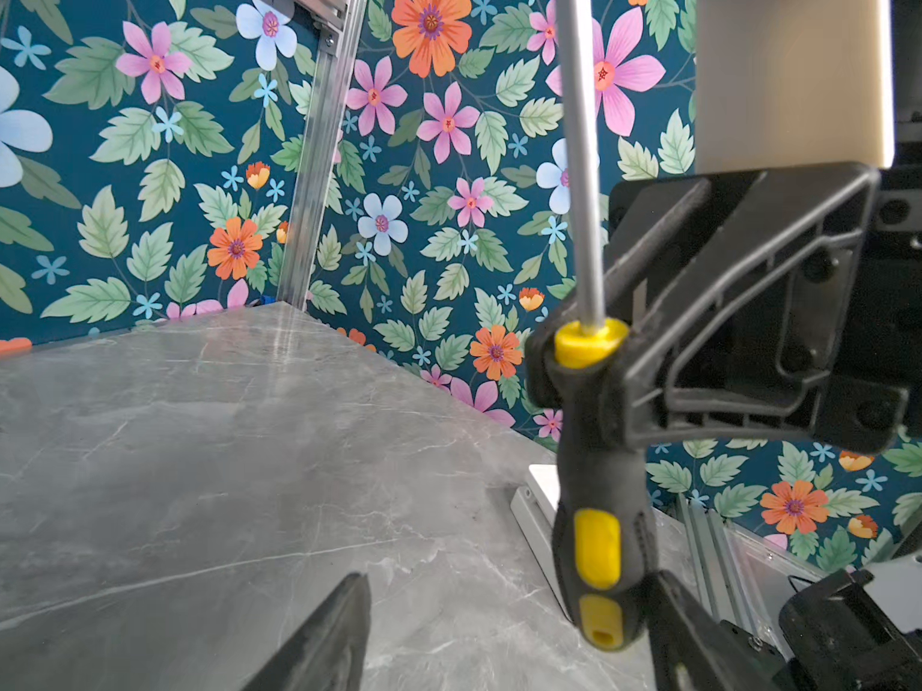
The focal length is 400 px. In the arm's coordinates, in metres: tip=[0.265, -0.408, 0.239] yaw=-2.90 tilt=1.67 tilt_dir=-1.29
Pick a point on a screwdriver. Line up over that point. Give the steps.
Screwdriver: at (604, 521)
Spot straight below the gripper: (510, 596)
Error right in the picture ≈ 0.010 m
Error up in the picture ≈ -0.004 m
Picture right, in the arm's axes = (cos(yaw), sin(yaw)) = (cos(-2.90), sin(-2.90)) = (-0.971, -0.239)
Picture up, in the arm's axes = (-sin(yaw), cos(yaw)) = (0.239, -0.971)
Move = error right · picture right + error up · picture up = 0.010 · (-0.971, -0.239) + (-0.004) · (0.239, -0.971) = (-0.011, 0.001) m
New position = tip + move = (0.265, -0.408) + (-0.011, 0.001) = (0.254, -0.407) m
Length of the move = √((-0.011)² + 0.001²) = 0.011 m
Lined up already (within 0.02 m)? 0.011 < 0.02, so yes
